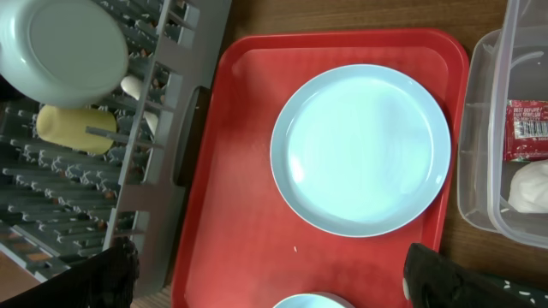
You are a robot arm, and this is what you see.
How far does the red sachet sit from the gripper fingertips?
The distance separating the red sachet from the fingertips is 26.5 centimeters.
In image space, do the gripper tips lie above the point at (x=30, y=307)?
Yes.
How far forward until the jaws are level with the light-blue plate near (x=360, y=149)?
The light-blue plate lies ahead of the gripper tips, along the gripper axis, by 20.9 centimeters.
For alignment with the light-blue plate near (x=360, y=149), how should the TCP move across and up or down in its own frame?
The alignment correction needed for the light-blue plate near (x=360, y=149) in the gripper's own frame is 9.6 centimeters to the right and 5.2 centimeters down.
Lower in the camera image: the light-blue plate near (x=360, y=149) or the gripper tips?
The gripper tips are lower in the camera image.
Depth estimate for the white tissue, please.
Looking through the camera, the white tissue is about 21.4 centimeters away.
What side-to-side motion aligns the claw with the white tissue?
The sideways correction needed to align the end effector with the white tissue is 20.2 centimeters to the right.
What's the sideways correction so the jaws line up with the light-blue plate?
The left/right displacement of the light-blue plate relative to the tool tip is 9.6 centimeters to the right.
